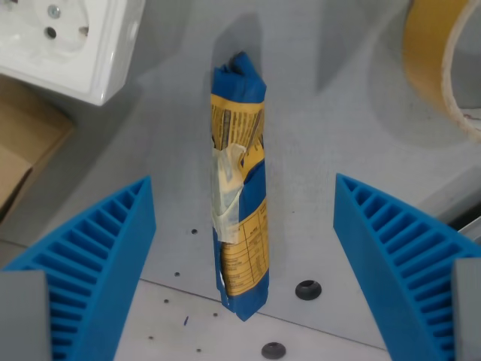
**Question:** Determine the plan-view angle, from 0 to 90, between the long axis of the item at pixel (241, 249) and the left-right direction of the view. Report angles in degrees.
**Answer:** 89

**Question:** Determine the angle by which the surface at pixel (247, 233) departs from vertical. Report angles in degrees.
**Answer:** 45

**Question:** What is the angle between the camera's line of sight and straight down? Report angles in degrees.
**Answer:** 27

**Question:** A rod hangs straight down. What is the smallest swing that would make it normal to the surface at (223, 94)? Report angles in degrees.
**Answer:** 57

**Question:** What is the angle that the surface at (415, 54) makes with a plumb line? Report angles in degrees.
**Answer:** 1

